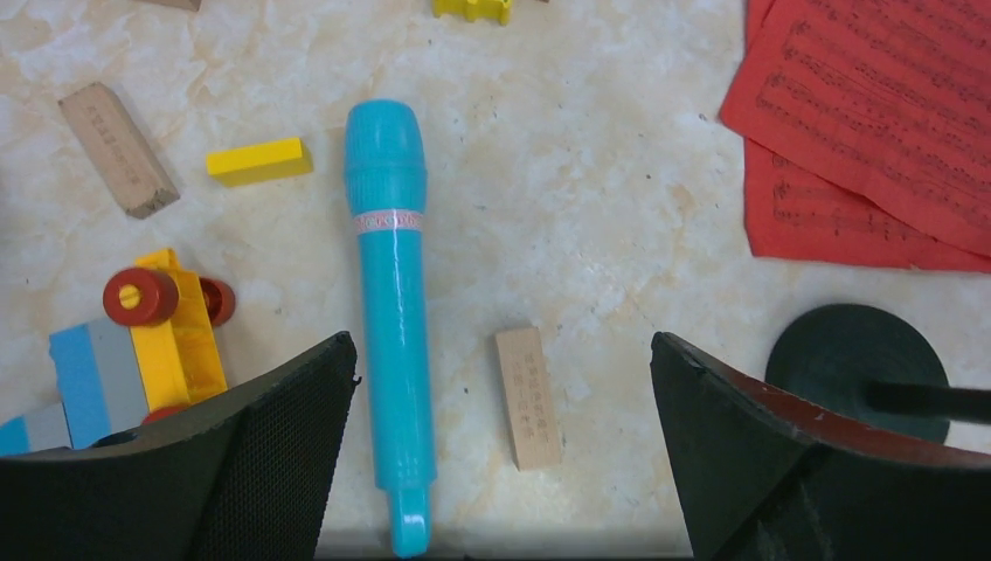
(1) Give the lateral move that would center the gripper on the blue microphone at column 390, row 304.
Solution: left 57 mm
(2) Would moving the gripper 100 mm in its pointing direction leave it still before the blue microphone at column 390, row 304? Yes or no?
Solution: no
